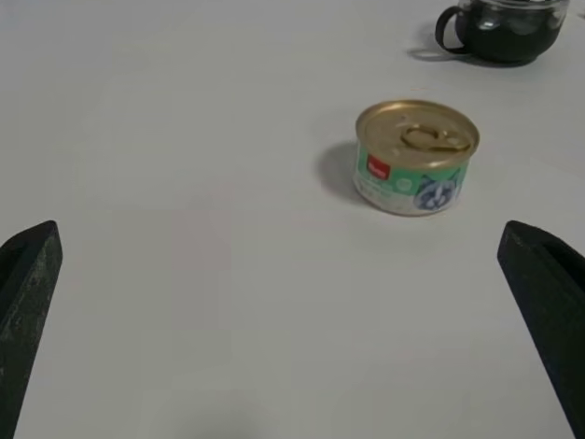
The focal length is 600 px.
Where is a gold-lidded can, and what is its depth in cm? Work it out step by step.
Pixel: (420, 138)
Edge pixels: (357, 154), (468, 160)
Span in pixels = √((468 − 357)² + (160 − 154)²) = 111 px
Actual span ≈ 5.8 cm
Depth = focal length × actual span / span in pixels = 600 × 5.8 / 111 = 31.4 cm
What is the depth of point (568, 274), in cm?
9.8
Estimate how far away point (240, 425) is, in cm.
25.4
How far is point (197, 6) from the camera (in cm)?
55.6
